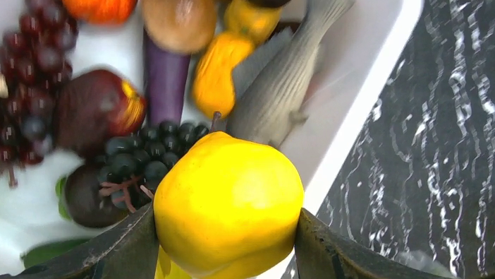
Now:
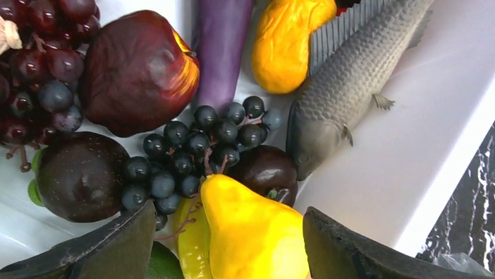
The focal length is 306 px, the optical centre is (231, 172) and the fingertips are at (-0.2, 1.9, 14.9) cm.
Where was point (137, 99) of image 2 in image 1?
[92, 131]
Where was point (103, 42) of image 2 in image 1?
[67, 91]
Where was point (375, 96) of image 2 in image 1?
[292, 112]
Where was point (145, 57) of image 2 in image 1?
[96, 101]
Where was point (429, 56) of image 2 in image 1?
[333, 77]
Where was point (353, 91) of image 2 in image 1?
[271, 109]
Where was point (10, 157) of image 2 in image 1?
[1, 175]
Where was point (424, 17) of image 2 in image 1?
[321, 48]
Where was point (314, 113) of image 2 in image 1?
[243, 128]
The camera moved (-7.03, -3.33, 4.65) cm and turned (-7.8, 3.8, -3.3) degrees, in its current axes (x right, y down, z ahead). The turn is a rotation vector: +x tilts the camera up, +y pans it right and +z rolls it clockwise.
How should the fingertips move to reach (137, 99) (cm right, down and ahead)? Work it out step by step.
Same point in image 1: (92, 131)
Lens distortion: small
Corrected for the turn = (92, 131) rotated by (7.8, -3.8, 3.3) degrees = (66, 76)
Parallax in x = 66 − 137 = -71 px
Pixels from centre = 66 − 231 = -165 px
Depth = (focal length × move right − pixels from centre × move ahead) / parallax = (306 × (-7.03) − (-165) × 4.65) / (-71) = (-2151.18 − (-767.25)) / (-71) = -1383.93 / (-71) = 19.5 cm
Right of the camera = (x − centre x) × depth / focal length = (137 − 231) × 19.5 / 306 = -6.0 cm
Down from the camera = (y − centre y) × depth / focal length = (99 − 172) × 19.5 / 306 = -4.7 cm
Offset = (right, down, depth) − fingertips = (-6.0, -4.7, 19.5) − (-0.2, 1.9, 14.9) = (-5.8, -6.6, 4.6) cm
Between the fingers? no
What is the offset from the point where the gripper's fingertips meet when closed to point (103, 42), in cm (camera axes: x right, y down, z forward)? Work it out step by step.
Same point in image 1: (67, 91)
Lens distortion: small
Corrected for the turn = (67, 91) rotated by (7.8, -3.8, 3.3) degrees = (37, 29)
Parallax in x = 37 − 103 = -66 px
Pixels from centre = 37 − 231 = -194 px
Depth = (focal length × move right − pixels from centre × move ahead) / parallax = (306 × (-7.03) − (-194) × 4.65) / (-66) = (-2151.18 − (-902.1)) / (-66) = -1249.08 / (-66) = 18.9 cm
Right of the camera = (x − centre x) × depth / focal length = (103 − 231) × 18.9 / 306 = -7.9 cm
Down from the camera = (y − centre y) × depth / focal length = (42 − 172) × 18.9 / 306 = -8.0 cm
Offset = (right, down, depth) − fingertips = (-7.9, -8.0, 18.9) − (-0.2, 1.9, 14.9) = (-7.7, -9.9, 4.0) cm
Between the fingers? no
